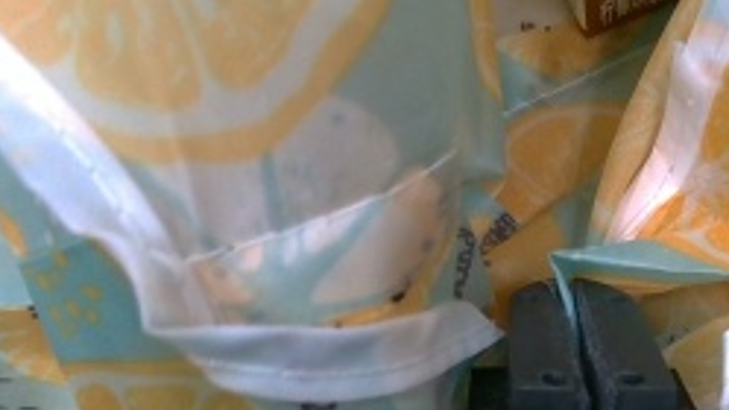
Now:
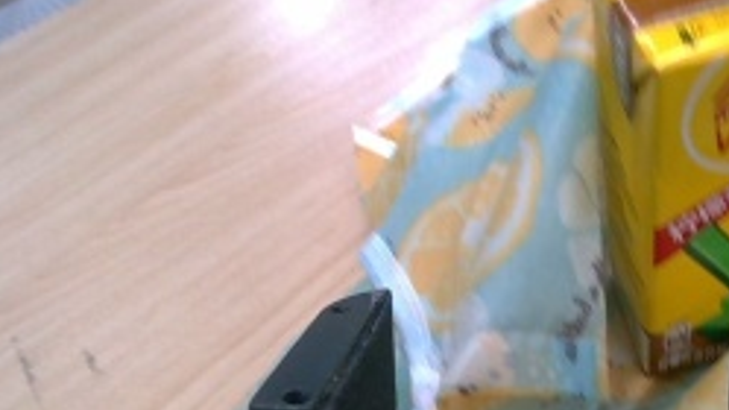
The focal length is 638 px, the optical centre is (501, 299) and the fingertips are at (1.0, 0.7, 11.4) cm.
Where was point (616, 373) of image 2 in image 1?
[543, 40]
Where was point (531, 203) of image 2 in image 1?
out of view
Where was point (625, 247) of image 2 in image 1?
out of view
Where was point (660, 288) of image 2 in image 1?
out of view
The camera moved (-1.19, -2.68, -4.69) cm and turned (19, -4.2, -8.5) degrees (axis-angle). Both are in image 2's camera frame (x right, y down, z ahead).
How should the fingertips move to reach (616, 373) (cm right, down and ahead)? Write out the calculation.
Match in image 1: (543, 40)
Lens distortion: small
Corrected for the turn = (543, 40) rotated by (-19, 4.2, 8.5) degrees = (606, 274)
Parallax in y = 274 - 373 = -99 px
Pixels from centre = 274 - 299 = -25 px
Depth = (focal length * move down - pixels from centre * move ahead) / parallax = (638 * (-2.68) - (-25) * (-4.69)) / (-99) = (-1709.84 - 117.25) / (-99) = -1827.09 / (-99) = 18.5 cm
Right of the camera = (x - centre x) * depth / focal length = (616 - 501) * 18.5 / 638 = 3.3 cm
Down from the camera = (y - centre y) * depth / focal length = (373 - 299) * 18.5 / 638 = 2.1 cm
Offset = (right, down, depth) - fingertips = (3.3, 2.1, 18.5) - (1.0, 0.7, 11.4) = (2.3, 1.4, 7.1) cm
Is that point where the fingertips would close? no
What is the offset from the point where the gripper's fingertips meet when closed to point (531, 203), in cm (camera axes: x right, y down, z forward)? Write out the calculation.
Match in image 1: out of view, so can't triangulate
Depth ≈ 14.0 cm
Right of the camera = (x - centre x) * depth / focal length = (531 - 501) * 14.0 / 638 = 0.7 cm
Down from the camera = (y - centre y) * depth / focal length = (203 - 299) * 14.0 / 638 = -2.1 cm
Offset = (right, down, depth) - fingertips = (0.7, -2.1, 14.0) - (1.0, 0.7, 11.4) = (-0.3, -2.8, 2.6) cm
Is that point where the fingertips would close? no
